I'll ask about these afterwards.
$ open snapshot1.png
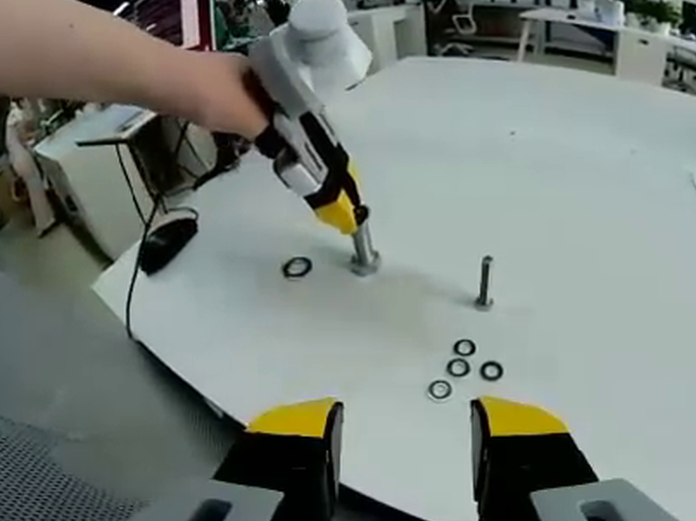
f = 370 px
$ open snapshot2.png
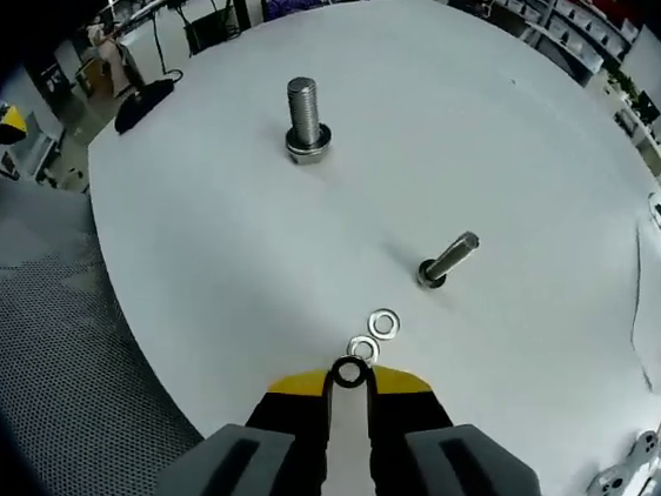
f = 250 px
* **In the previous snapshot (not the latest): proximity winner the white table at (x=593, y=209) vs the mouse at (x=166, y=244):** white table
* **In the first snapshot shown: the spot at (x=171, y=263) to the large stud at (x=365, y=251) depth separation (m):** 0.112
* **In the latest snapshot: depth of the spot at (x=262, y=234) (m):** 0.169
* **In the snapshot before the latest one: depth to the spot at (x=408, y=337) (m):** 0.318
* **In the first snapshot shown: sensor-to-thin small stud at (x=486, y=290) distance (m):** 0.308
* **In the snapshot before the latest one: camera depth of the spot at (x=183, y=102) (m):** 0.227
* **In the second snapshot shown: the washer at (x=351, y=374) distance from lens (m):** 0.126
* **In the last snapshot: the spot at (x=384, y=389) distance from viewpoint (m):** 0.079
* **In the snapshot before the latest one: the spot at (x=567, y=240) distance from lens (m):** 0.356
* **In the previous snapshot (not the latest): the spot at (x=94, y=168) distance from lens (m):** 1.576
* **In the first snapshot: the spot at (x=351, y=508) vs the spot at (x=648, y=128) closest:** spot at (x=351, y=508)
